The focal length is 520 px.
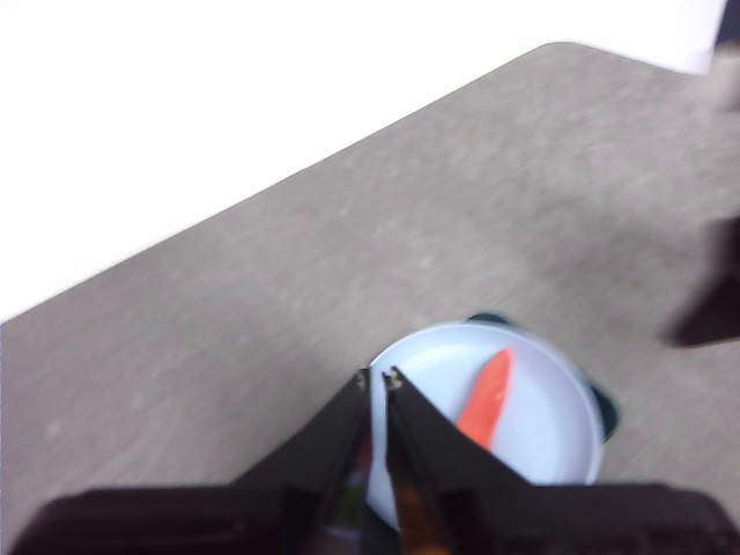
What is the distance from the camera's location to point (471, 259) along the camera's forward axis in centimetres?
58.4

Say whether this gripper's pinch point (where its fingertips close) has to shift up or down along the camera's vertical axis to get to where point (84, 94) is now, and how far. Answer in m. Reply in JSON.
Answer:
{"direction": "up", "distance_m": 0.208}

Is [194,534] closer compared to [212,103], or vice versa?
[194,534]

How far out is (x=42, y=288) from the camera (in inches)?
23.63

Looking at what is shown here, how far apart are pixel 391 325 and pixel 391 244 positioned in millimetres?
121

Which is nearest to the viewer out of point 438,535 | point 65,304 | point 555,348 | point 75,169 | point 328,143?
point 438,535

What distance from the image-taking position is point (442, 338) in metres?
0.497

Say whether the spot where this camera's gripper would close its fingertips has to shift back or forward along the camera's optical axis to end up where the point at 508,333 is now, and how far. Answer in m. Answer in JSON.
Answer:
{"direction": "forward", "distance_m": 0.353}

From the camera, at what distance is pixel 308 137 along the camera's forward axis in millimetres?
711

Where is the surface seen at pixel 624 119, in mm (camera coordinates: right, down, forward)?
(343, -221, 736)

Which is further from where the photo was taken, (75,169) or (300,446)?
(75,169)

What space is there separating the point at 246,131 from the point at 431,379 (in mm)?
384

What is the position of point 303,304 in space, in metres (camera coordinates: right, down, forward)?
(-0.081, 0.029, 0.567)

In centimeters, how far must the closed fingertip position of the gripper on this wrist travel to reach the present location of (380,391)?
34.8

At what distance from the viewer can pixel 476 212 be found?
638 mm

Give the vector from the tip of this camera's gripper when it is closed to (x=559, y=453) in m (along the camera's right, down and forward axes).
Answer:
(0.143, 0.112, 0.285)

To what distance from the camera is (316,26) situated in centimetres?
63.3

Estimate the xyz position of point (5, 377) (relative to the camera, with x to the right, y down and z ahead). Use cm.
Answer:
(-39.3, 10.5, 55.3)

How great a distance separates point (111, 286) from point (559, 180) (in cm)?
56.2

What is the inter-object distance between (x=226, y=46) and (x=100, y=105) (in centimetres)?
14.7

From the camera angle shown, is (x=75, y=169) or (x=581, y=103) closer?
(x=75, y=169)

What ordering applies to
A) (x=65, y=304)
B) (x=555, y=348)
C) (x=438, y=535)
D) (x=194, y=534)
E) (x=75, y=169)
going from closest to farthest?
(x=194, y=534), (x=438, y=535), (x=555, y=348), (x=75, y=169), (x=65, y=304)

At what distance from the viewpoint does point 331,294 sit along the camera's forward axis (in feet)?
1.876

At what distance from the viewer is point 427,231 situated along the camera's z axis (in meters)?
0.624

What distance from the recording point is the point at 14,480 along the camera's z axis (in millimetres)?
466

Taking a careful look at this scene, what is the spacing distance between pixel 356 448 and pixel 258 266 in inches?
21.26

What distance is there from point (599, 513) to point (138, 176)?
2.075 ft
